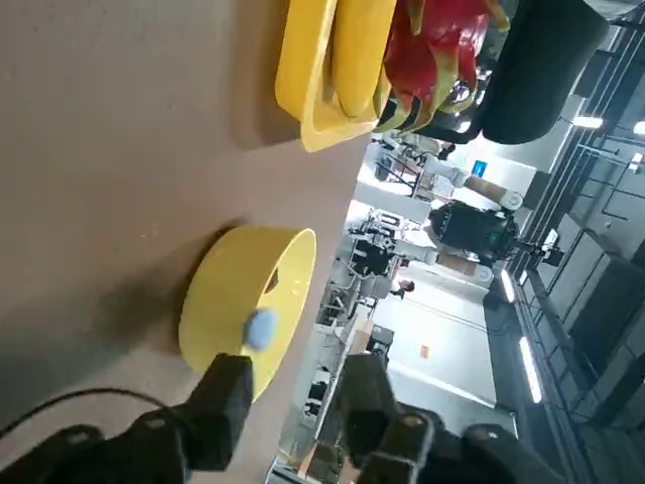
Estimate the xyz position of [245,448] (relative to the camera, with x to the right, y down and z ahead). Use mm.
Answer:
(-108, 272, 522)

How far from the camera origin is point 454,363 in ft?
20.48

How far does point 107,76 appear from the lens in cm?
12.4

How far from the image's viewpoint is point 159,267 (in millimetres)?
188

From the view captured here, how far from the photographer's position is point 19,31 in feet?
0.32

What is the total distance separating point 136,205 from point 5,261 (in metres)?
0.05

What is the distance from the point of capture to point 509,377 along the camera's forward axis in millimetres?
6129

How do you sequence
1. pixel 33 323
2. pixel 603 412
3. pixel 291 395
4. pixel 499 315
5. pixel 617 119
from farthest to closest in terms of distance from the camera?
1. pixel 499 315
2. pixel 617 119
3. pixel 603 412
4. pixel 291 395
5. pixel 33 323

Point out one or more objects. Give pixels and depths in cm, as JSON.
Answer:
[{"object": "yellow bowl", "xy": [243, 303], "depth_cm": 19.8}]

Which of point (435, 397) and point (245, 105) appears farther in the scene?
point (435, 397)

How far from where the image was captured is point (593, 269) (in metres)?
5.42

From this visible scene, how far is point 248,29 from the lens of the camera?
0.19 m

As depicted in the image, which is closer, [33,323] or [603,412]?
[33,323]

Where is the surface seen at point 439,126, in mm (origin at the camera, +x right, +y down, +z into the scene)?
(354, -371, 1206)

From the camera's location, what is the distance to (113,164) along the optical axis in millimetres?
139

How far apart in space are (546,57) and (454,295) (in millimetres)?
6195

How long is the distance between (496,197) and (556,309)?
4979 mm

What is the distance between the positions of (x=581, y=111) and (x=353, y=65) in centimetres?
694.4
